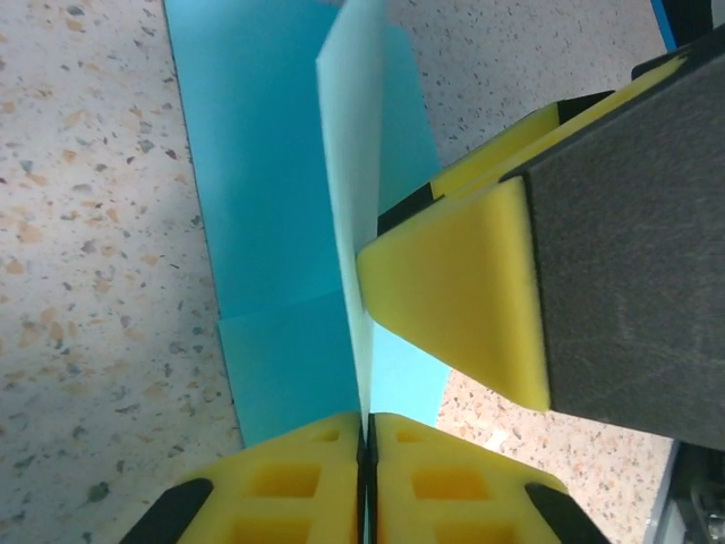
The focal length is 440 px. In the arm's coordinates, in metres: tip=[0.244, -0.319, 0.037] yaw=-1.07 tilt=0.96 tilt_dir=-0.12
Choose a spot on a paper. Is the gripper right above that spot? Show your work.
Paper: pixel (352, 193)
Spot straight below the gripper: (302, 425)
Error right in the picture ≈ -0.013 m (measured in the arm's xy plane; from this camera angle, the point appears right of the landing spot)
Error up in the picture ≈ 0.048 m
Picture right, in the arm's axes = (cos(yaw), sin(yaw)) = (cos(-1.07), sin(-1.07)) = (0.480, -0.877)
Picture up, in the arm's axes = (-sin(yaw), cos(yaw)) = (0.877, 0.480)
Move = error right × picture right + error up × picture up = -0.013 × (0.480, -0.877) + 0.048 × (0.877, 0.480) = (0.036, 0.034) m
New position = tip + move = (0.244, -0.319) + (0.036, 0.034) = (0.280, -0.285) m
Distance to move = √(0.036² + 0.034²) = 0.050 m
Lined up (within 0.02 m)? 0.050 ≥ 0.02, so no
